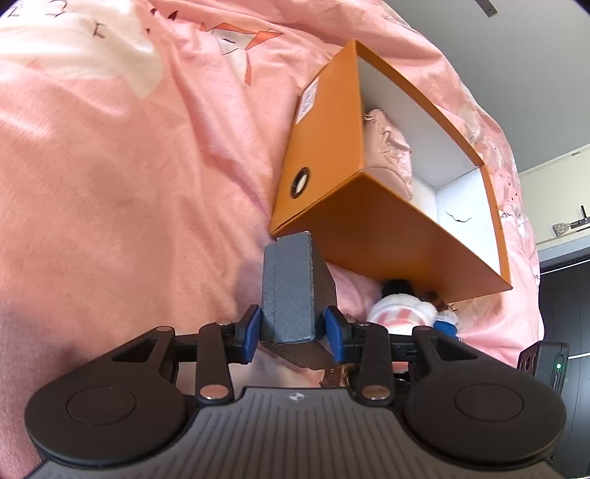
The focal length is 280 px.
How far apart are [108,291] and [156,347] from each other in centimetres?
4.1

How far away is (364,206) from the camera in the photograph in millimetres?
179

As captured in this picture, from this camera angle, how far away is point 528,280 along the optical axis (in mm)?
404

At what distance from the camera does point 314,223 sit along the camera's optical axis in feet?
0.68

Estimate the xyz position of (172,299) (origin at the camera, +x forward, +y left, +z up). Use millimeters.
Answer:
(162, 79, -34)

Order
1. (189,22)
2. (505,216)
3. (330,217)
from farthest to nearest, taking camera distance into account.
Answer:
1. (505,216)
2. (189,22)
3. (330,217)

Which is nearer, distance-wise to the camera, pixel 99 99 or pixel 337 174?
pixel 99 99

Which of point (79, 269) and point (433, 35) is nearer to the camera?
point (79, 269)

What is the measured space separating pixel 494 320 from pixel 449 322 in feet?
0.40

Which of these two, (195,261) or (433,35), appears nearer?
(195,261)

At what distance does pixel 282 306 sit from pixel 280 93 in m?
0.26

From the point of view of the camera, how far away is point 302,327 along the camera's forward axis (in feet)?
0.44

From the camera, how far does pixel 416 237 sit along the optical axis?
0.20 meters

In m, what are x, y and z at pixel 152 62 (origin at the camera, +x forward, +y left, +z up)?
(0.162, 0.114, 0.147)

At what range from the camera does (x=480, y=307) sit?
357mm

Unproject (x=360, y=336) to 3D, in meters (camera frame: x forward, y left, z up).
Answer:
(0.104, -0.026, -0.036)

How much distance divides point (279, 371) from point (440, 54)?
63.1 centimetres

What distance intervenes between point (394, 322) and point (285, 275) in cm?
11.4

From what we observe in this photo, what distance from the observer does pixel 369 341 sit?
0.09 meters

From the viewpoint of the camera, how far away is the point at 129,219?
0.13 meters

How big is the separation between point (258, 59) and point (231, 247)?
9.27 inches

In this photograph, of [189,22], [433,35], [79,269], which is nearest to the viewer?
[79,269]

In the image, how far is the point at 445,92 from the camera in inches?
17.83
